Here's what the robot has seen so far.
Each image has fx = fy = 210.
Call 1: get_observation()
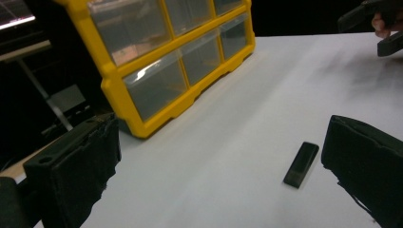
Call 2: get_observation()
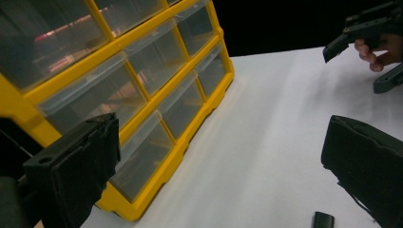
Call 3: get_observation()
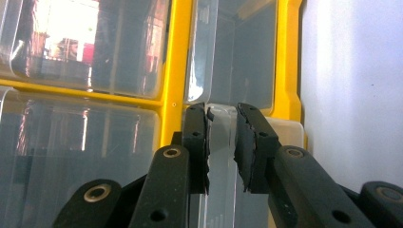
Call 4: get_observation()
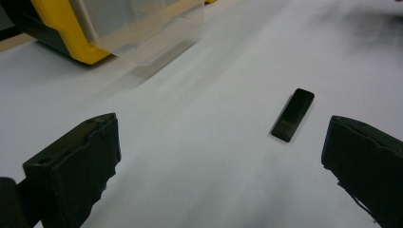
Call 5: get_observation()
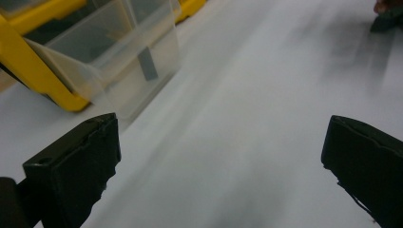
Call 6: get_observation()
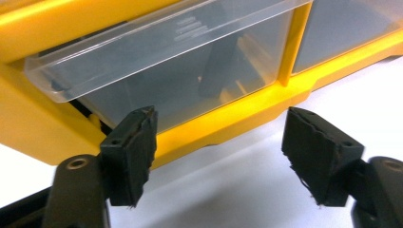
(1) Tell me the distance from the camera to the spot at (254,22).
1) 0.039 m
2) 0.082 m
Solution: 2) 0.082 m
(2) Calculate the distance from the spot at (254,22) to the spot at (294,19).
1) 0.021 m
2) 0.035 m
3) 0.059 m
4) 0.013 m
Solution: 2) 0.035 m
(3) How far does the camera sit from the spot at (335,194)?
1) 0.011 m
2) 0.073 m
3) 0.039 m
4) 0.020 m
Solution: 2) 0.073 m
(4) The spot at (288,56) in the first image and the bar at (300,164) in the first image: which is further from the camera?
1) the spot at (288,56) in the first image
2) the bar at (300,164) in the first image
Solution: 1) the spot at (288,56) in the first image
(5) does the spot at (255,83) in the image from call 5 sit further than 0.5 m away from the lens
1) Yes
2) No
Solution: 2) No
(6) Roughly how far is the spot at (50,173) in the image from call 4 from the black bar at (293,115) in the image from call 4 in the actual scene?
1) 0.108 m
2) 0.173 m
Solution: 2) 0.173 m
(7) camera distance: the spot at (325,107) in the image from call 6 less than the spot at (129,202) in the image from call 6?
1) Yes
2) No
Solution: 2) No
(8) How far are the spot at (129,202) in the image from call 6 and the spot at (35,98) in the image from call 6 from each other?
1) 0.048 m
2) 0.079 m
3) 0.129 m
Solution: 1) 0.048 m
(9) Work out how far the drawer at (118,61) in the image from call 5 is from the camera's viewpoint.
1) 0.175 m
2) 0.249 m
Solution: 1) 0.175 m
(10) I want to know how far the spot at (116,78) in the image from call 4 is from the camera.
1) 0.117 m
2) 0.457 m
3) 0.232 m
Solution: 3) 0.232 m
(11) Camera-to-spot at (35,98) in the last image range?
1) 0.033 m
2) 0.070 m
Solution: 2) 0.070 m
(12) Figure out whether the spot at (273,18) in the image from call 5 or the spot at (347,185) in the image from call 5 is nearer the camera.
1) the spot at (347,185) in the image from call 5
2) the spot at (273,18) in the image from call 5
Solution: 1) the spot at (347,185) in the image from call 5
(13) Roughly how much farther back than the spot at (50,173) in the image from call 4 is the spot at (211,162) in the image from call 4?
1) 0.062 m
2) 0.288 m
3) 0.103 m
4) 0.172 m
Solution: 3) 0.103 m
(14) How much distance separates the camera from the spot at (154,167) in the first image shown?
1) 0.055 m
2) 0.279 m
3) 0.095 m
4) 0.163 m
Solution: 2) 0.279 m
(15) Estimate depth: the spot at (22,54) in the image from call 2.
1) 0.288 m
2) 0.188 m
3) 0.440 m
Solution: 2) 0.188 m
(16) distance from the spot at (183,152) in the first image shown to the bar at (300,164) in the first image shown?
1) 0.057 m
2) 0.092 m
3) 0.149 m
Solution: 3) 0.149 m
